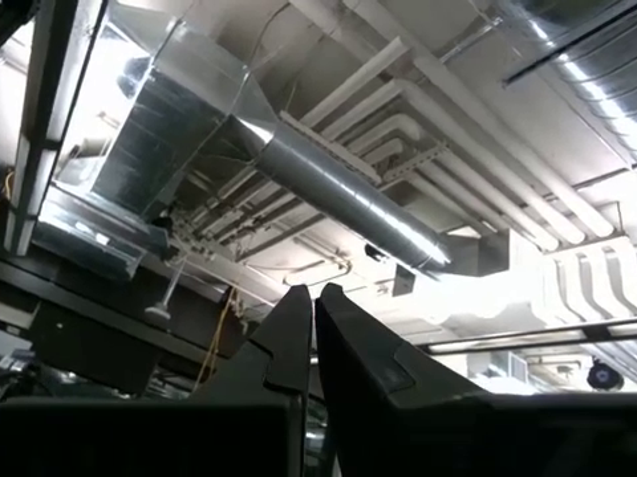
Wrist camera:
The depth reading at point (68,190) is 9.9 feet.
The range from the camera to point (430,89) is 7.0 feet.
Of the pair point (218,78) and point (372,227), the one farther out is point (372,227).
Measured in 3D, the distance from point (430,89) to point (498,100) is 1.0 feet.
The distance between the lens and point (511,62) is 6.4 feet.
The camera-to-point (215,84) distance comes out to 6.5 feet.
